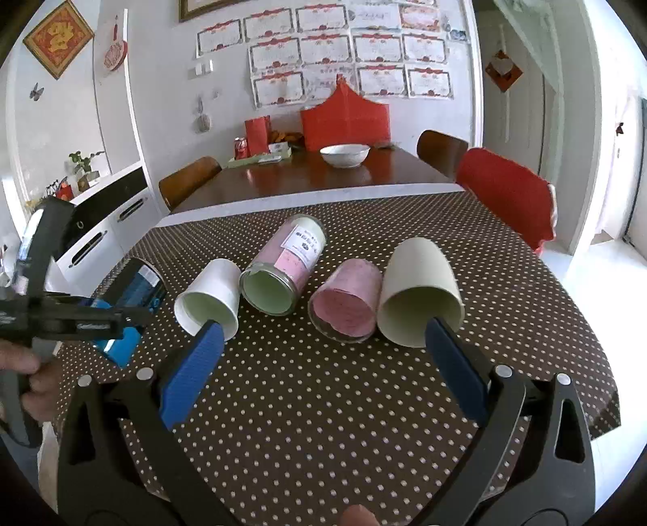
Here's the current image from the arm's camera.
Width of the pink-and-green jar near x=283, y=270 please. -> 6.3 centimeters
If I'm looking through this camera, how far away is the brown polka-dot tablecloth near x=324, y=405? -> 18.5 centimeters
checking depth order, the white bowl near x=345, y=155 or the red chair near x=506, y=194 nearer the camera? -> the red chair
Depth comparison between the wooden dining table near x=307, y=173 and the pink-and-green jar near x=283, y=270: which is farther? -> the wooden dining table
